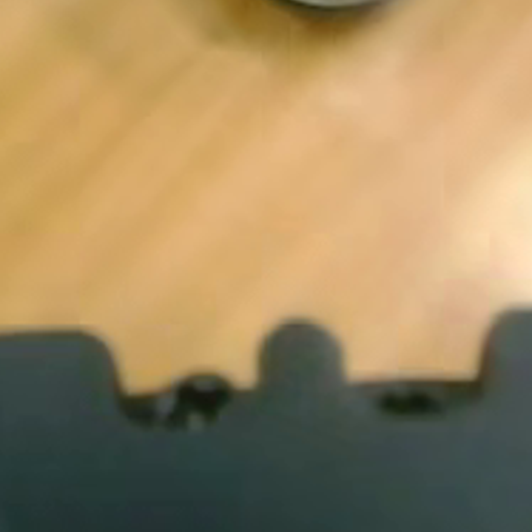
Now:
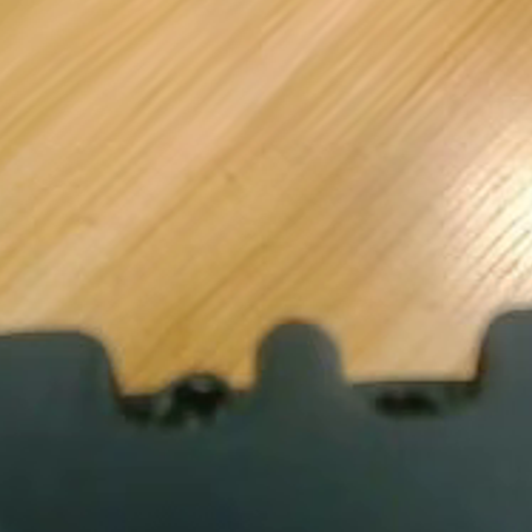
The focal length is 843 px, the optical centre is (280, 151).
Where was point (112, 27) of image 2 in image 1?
[284, 224]
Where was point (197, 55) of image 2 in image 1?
[381, 251]
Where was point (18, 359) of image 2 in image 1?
on the gripper
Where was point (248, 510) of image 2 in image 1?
on the gripper
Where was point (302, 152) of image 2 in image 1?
hidden
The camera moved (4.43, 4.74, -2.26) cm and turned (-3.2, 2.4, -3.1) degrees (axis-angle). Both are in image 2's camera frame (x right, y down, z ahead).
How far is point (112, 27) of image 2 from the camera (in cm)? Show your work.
Match in image 1: (284, 224)
Lens distortion: small
With the camera's turn undone = (284, 224) rotated by (3.2, -2.4, 3.1) degrees = (246, 176)
Parallax in y = 176 − 27 = 149 px
Pixels from centre = 176 − 151 = 25 px
Depth = (focal length × move down − pixels from centre × move ahead) ÷ parallax = (843 × 4.74 − 25 × (-2.26)) ÷ 149 = (3995.82 − (-56.5)) ÷ 149 = 4052.32 ÷ 149 = 27.2 cm
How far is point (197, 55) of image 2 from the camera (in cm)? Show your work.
Match in image 1: (381, 251)
Lens distortion: small
With the camera's turn undone = (381, 251) rotated by (3.2, -2.4, 3.1) degrees = (341, 208)
Parallax in y = 208 − 55 = 153 px
Pixels from centre = 208 − 151 = 57 px
Depth = (focal length × move down − pixels from centre × move ahead) ÷ parallax = (843 × 4.74 − 57 × (-2.26)) ÷ 153 = (3995.82 − (-128.82)) ÷ 153 = 4124.64 ÷ 153 = 27.0 cm
